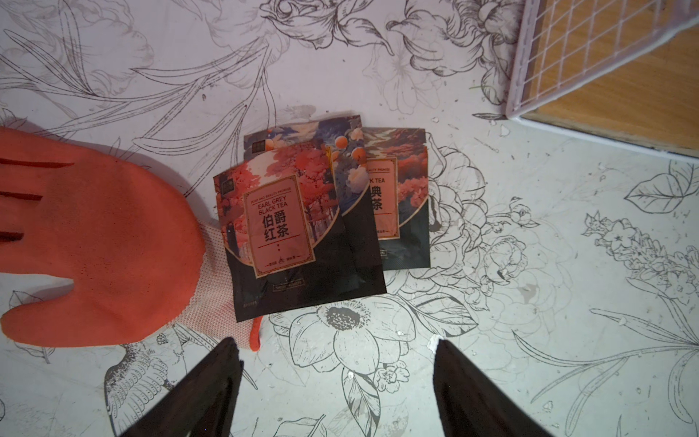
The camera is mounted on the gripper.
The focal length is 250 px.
gripper line to the orange glove at 95,223, vertical (wrist cam) (centimetres): up by 1.5
sideways alignment to the orange glove at 95,223 (centimetres): left by 14.9
